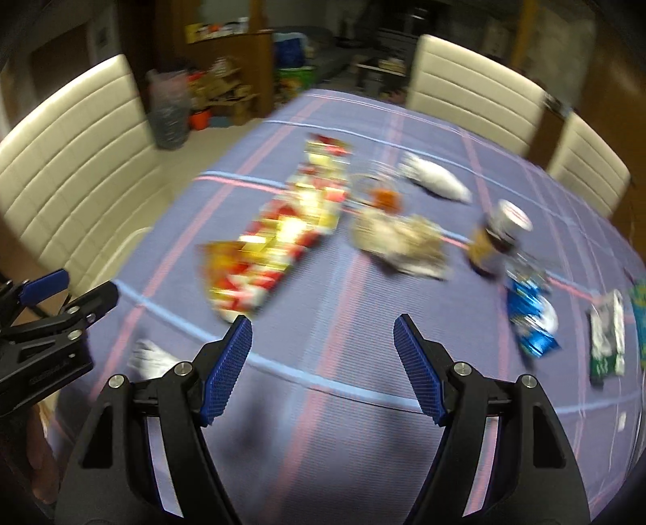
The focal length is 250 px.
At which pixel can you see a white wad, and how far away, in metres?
(436, 178), 0.259 metres

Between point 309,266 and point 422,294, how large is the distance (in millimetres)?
98

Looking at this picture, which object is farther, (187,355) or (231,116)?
(231,116)

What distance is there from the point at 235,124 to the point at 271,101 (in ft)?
1.321

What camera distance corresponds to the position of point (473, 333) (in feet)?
0.578

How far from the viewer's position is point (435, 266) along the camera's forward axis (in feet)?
0.666

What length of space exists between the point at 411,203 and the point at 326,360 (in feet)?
0.630

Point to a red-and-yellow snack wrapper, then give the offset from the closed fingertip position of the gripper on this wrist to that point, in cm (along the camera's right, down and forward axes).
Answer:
[283, 230], offset (-3.2, -5.9, 6.7)

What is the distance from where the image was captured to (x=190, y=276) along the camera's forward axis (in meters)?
0.192

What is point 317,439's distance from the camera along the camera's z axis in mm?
129

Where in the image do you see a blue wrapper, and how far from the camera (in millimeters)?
(529, 319), 159 millimeters

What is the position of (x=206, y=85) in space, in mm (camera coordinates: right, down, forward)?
(-1002, -1504, 1601)

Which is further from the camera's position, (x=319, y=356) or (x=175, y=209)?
(x=175, y=209)

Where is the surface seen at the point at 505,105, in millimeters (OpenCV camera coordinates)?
(522, -436, 461)

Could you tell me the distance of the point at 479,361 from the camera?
162 mm

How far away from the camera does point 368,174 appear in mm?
287

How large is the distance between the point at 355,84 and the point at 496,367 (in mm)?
3724

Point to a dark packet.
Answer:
(606,339)

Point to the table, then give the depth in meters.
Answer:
(431, 141), 0.367 meters

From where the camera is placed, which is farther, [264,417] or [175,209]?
[175,209]

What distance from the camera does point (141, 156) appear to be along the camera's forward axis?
430mm

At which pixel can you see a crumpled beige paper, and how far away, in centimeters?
(400, 242), 18.4 centimeters

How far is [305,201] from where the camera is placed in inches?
8.70
